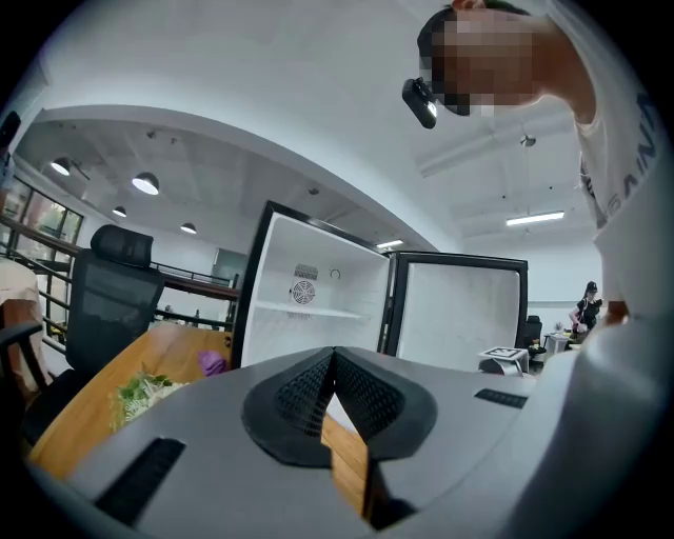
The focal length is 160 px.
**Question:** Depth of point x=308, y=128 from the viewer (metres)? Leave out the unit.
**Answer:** 1.22

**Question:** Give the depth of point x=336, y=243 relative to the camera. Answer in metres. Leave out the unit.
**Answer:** 0.43

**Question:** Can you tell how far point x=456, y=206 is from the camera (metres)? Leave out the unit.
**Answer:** 2.89

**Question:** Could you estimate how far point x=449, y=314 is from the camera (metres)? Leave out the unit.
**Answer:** 0.38

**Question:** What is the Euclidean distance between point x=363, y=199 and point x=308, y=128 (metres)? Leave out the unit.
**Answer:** 0.92

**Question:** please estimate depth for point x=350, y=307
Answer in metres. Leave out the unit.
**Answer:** 0.59

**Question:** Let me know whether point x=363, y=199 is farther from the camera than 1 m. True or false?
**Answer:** True

